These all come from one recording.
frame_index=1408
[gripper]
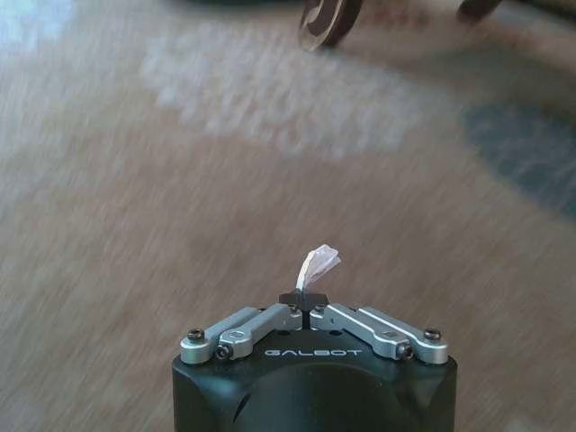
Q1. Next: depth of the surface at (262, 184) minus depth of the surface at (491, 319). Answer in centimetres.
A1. 7.6

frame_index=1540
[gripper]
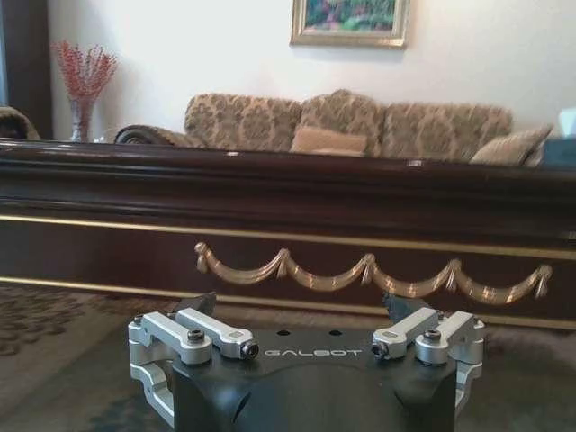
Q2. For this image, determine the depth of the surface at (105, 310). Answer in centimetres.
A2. 116.0

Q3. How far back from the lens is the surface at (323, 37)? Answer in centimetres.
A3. 243.4

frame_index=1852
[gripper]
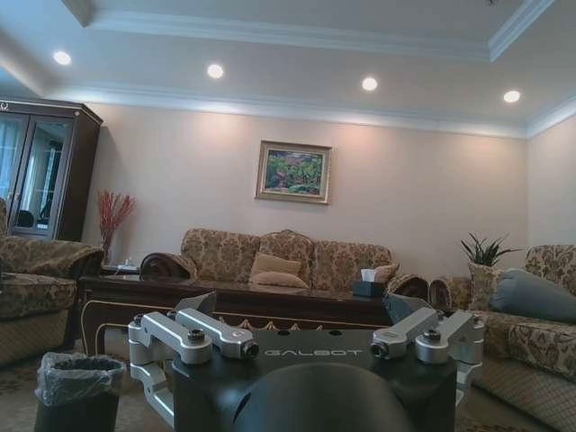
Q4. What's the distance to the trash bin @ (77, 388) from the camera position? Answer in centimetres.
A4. 98.4

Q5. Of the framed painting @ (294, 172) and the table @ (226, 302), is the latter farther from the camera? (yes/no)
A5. No.

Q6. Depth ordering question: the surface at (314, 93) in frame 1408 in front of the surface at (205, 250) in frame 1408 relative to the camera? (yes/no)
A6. No.

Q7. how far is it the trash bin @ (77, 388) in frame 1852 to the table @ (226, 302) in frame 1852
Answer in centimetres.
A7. 66.3

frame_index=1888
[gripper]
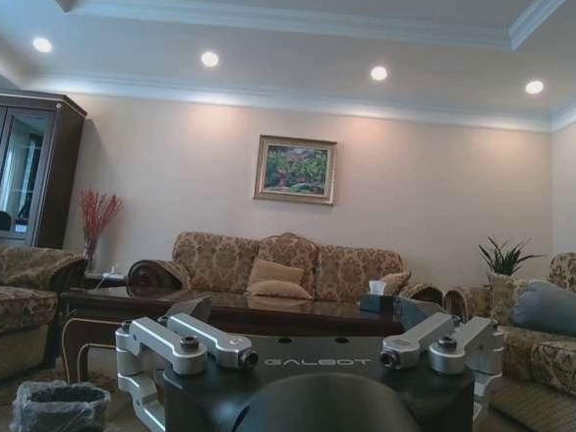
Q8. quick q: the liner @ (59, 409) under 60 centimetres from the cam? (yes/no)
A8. No.

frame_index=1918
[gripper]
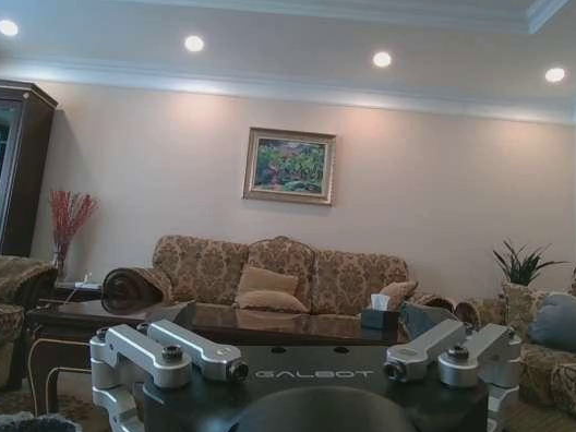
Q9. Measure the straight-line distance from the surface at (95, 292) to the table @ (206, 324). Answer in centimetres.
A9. 159.7

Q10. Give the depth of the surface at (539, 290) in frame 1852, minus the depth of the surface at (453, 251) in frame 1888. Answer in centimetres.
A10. -178.6

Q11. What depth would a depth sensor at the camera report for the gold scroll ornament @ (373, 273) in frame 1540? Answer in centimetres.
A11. 45.4

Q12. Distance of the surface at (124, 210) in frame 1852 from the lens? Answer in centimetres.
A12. 370.6

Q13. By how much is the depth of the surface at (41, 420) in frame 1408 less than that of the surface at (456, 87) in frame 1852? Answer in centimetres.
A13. 324.2

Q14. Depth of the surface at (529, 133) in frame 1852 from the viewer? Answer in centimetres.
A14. 393.5

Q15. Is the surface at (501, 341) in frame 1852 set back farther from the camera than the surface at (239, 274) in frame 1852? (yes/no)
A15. No.

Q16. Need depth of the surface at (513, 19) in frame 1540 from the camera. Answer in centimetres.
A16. 231.1

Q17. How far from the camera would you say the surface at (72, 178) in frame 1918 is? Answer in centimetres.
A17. 376.6

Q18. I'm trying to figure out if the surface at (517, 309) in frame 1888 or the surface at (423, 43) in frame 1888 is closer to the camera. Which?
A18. surface at (517, 309) in frame 1888

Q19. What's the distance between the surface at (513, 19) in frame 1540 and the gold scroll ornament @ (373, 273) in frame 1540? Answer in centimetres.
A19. 271.6

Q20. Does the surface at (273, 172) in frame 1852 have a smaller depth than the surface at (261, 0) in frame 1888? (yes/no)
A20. No.

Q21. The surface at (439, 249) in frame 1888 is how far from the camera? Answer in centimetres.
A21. 376.9

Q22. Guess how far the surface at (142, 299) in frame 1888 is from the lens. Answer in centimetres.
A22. 153.0

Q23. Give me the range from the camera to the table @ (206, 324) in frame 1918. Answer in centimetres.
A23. 155.5

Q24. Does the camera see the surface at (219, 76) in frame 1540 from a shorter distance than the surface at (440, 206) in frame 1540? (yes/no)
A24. No.

